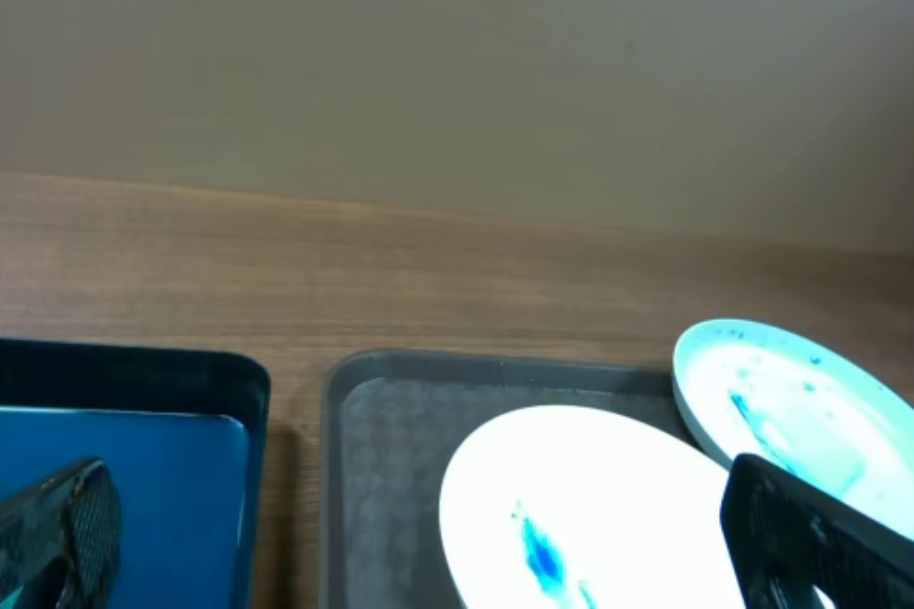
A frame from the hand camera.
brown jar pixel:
no brown jar in this image
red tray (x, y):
not in view
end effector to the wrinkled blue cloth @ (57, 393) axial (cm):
not found
